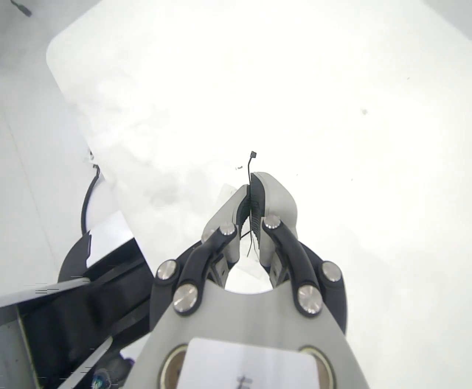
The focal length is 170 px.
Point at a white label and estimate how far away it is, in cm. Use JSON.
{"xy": [212, 364], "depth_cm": 4.4}
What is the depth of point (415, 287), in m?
0.212
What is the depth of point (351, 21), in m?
0.261
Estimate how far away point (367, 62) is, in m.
0.251
